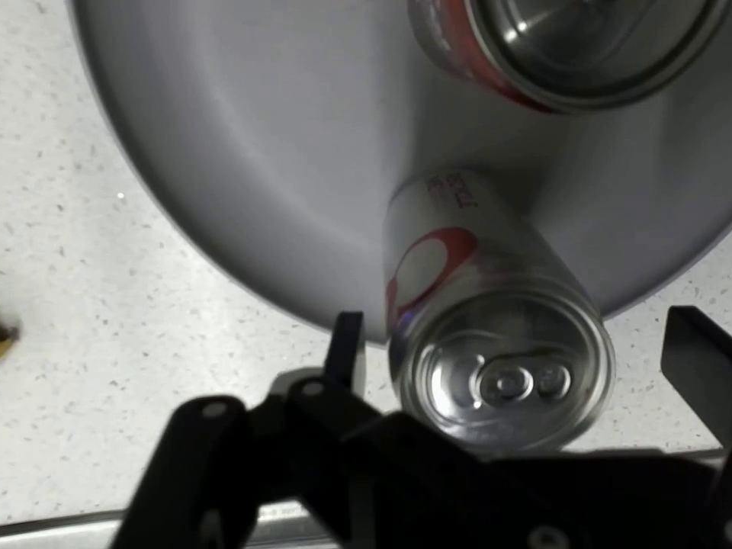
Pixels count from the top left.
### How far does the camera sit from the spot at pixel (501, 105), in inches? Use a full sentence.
The depth of the spot at pixel (501, 105) is 8.2 in.

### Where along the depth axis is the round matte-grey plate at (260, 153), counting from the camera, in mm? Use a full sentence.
In this image, the depth of the round matte-grey plate at (260, 153) is roughly 215 mm.

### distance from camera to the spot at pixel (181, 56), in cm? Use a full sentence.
From the lens, the spot at pixel (181, 56) is about 20.0 cm away.

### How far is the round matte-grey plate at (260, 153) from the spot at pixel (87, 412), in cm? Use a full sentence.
The actual distance between the round matte-grey plate at (260, 153) and the spot at pixel (87, 412) is close to 14.8 cm.

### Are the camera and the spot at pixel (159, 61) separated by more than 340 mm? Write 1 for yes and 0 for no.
0

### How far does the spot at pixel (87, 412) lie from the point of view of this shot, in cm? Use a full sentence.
The spot at pixel (87, 412) sits 26.6 cm from the camera.

